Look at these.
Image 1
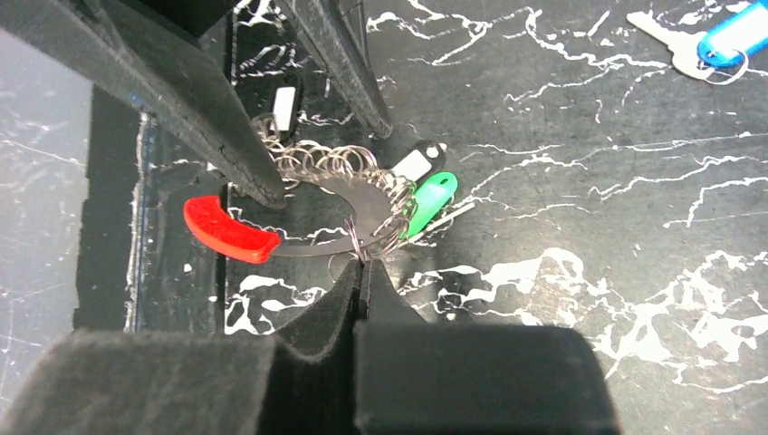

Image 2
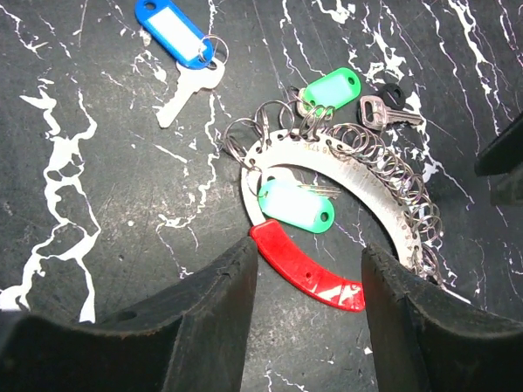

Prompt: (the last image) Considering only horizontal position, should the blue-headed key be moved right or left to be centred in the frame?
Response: Right

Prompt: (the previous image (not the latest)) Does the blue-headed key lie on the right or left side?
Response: Right

